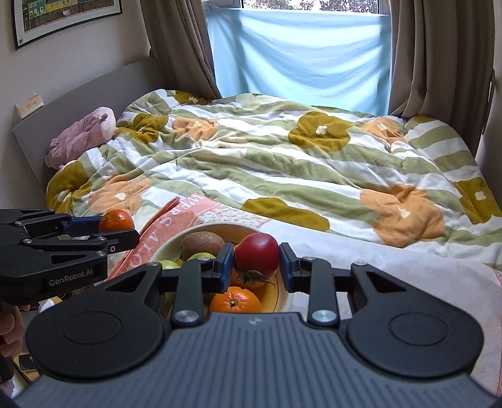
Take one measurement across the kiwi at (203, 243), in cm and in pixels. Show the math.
Real size ~ 6.2 cm
Edges: (180, 247), (224, 241)
Size in pixels = sqrt((224 - 180)**2 + (247 - 241)**2) = 44 px
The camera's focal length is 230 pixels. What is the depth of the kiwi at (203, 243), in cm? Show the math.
Depth = focal length * real size / size in pixels = 230 * 6.2 / 44 = 32.4 cm
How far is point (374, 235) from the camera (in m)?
0.543
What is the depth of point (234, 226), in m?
0.340
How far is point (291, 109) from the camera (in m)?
1.062
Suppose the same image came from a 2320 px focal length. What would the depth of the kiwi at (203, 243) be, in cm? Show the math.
Depth = focal length * real size / size in pixels = 2320 * 6.2 / 44 = 326.9 cm
